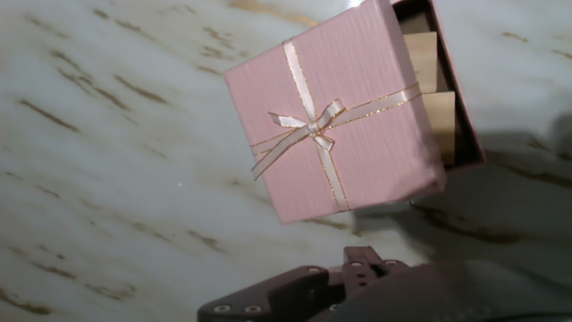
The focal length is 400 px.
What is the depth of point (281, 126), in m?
0.347
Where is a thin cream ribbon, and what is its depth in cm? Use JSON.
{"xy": [338, 115], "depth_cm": 32.2}
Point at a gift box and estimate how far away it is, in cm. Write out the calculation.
Location: (326, 92)
Endpoints: (306, 31), (360, 207)
Size in the image = sqrt((360 - 306)**2 + (207 - 31)**2) = 184 px
Physical size ~ 14.8 cm
Depth = focal length * physical size / size in the image = 400 * 14.8 / 184 = 32.2 cm
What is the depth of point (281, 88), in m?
0.338
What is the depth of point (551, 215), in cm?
38.3
